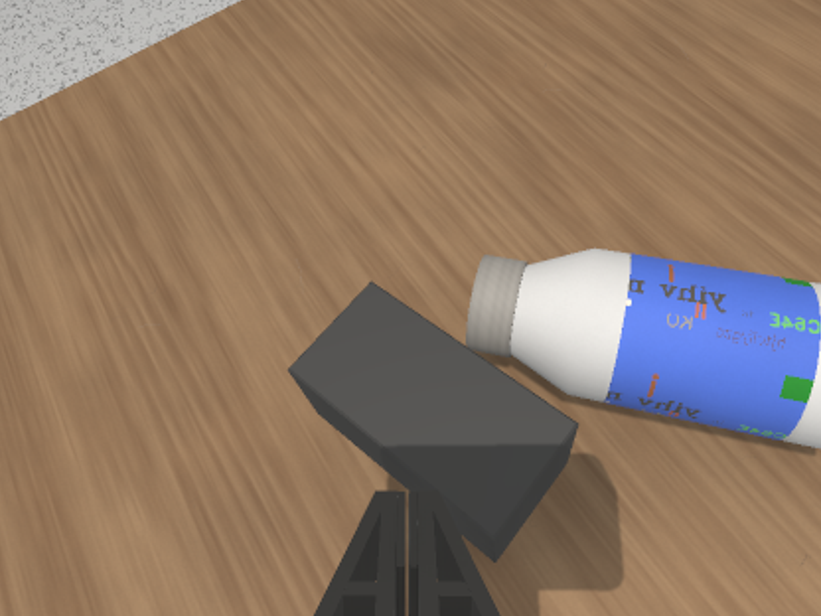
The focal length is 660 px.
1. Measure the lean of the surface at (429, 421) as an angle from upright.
Roughly 90°.
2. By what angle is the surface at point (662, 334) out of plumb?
Roughly 63°.
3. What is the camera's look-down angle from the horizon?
Roughly 61°.
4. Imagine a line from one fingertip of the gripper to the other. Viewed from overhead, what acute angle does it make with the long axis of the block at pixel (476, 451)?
Roughly 40°.
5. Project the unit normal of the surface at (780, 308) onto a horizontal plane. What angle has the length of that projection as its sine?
Roughly 6°.
